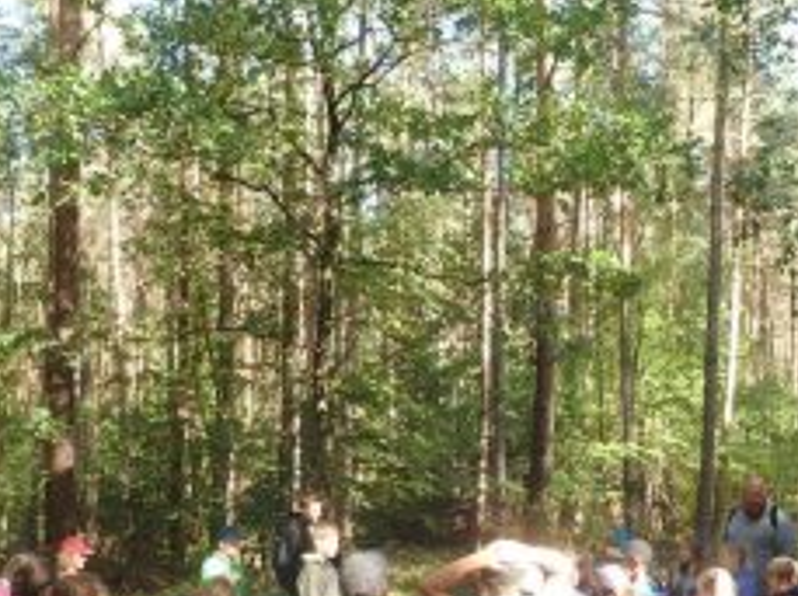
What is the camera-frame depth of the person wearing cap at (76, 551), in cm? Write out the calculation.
Edges: (73, 532), (73, 575)
Real span across the line of sight ≈ 27.7 cm
Span in the image = 575 − 532 = 43 px
Focal length ≈ 1210 px
Distance from the camera = focal length × real span / span in the image = 1210 × 27.7 / 43 = 779.5 cm
